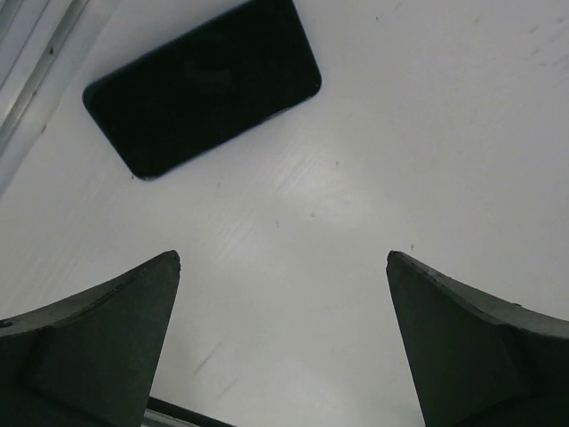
Estimate, in the real 3D scene, the distance from the phone near x=203, y=84 to the spot at x=548, y=322. Measure in centimetres.
Approx. 21.7 centimetres.
The spot at x=548, y=322 vs the metal rail near x=27, y=53: is the first one farther from the camera?
No.
Is the spot at x=267, y=284 or the spot at x=4, y=120 the nearer one?
The spot at x=4, y=120.
Depth of the phone near x=203, y=84 from the viewer in centimetres?
Approx. 22.6 centimetres.
Is the spot at x=28, y=149 more distant from the camera than 9.2 centimetres?
Yes.
Need the farther of the spot at x=182, y=197 and the spot at x=321, y=267 from the camera.
The spot at x=321, y=267.
Next, the distance between the metal rail near x=27, y=53 and the spot at x=28, y=149. Measure in centimetres.
Approx. 5.9 centimetres.
The spot at x=44, y=191 is how far from the camera in centimetres?
Approx. 24.3 centimetres.
